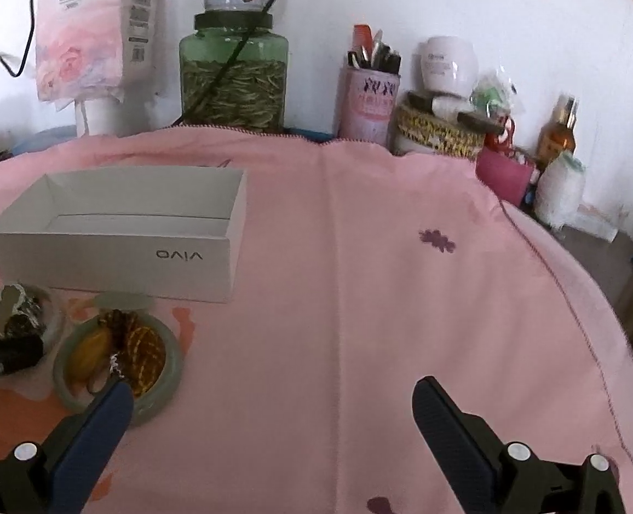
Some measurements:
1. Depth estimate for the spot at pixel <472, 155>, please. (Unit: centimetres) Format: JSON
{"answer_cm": 33.2}
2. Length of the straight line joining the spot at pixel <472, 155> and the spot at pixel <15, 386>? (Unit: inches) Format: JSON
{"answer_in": 17.2}
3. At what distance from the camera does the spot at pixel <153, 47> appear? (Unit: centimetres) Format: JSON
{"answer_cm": 32.0}
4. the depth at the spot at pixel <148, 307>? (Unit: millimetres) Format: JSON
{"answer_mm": 179}
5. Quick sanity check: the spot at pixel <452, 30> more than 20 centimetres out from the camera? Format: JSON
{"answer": true}
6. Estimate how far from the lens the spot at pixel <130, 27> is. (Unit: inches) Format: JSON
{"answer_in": 10.1}
